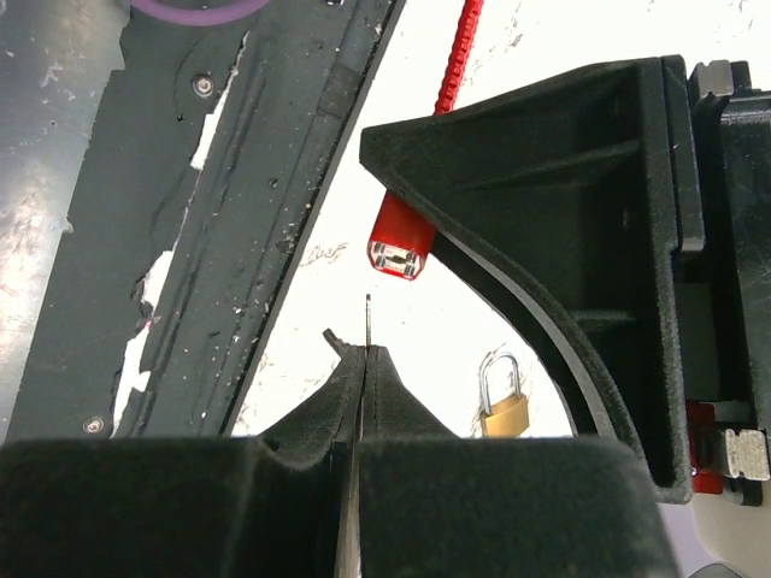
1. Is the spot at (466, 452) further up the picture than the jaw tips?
Nope
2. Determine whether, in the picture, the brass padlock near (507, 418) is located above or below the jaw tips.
Below
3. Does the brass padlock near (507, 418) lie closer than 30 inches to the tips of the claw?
Yep
